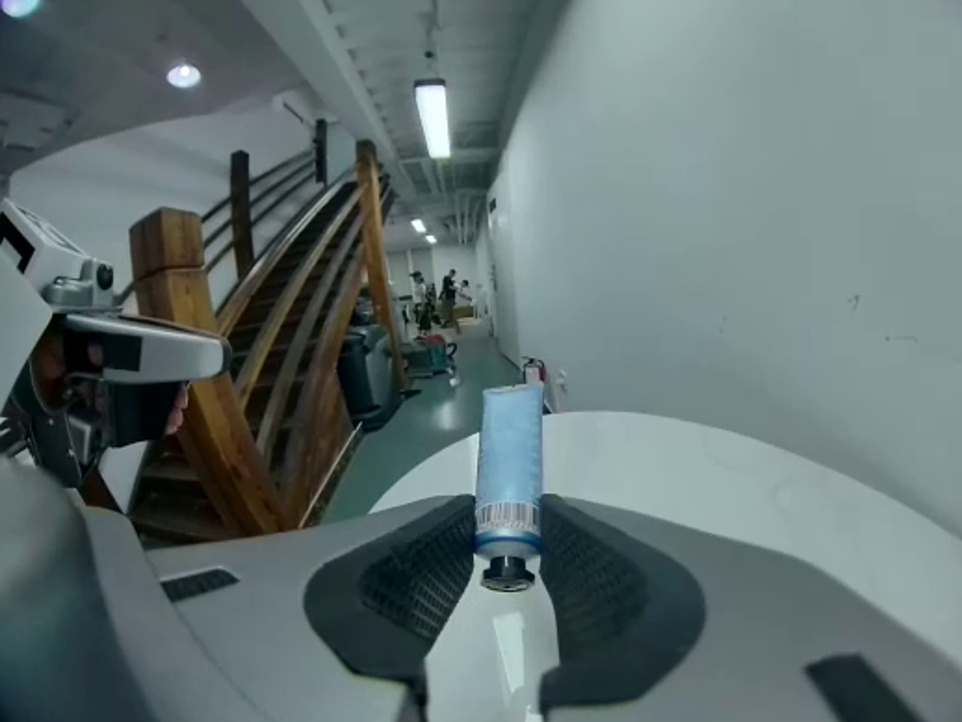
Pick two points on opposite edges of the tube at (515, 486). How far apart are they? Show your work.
Physical size ~ 2.7 cm
Edge pixels: (476, 485), (541, 487)
Apparent size = sqrt((541 - 476)**2 + (487 - 485)**2) = 65 px
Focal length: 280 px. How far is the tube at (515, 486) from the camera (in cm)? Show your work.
Depth = focal length * physical size / apparent size = 280 * 2.7 / 65 = 11.6 cm
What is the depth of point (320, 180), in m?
3.769
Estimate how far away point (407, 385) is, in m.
2.921
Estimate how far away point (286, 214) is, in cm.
296.1
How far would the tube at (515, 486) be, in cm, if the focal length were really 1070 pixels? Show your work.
Depth = focal length * physical size / apparent size = 1070 * 2.7 / 65 = 44.4 cm
